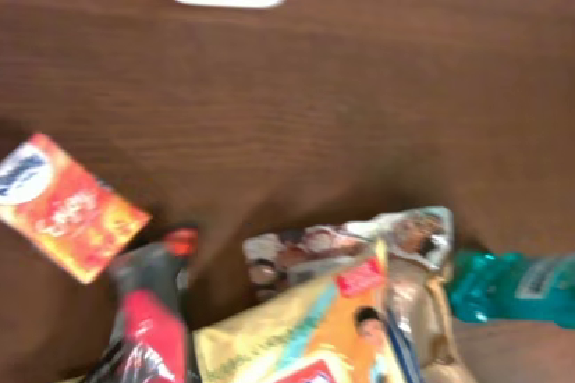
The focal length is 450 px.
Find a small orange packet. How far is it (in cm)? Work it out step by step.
Pixel: (42, 194)
Opposite edges: (30, 241), (84, 170)
Apparent span = sqrt((84 - 30)**2 + (241 - 170)**2) = 89 px
Real span ~ 4.7 cm
Distance = focal length * real span / apparent span = 450 * 4.7 / 89 = 23.8 cm
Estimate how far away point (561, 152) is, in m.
0.471
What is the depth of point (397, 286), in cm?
32.7
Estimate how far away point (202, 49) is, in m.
0.319
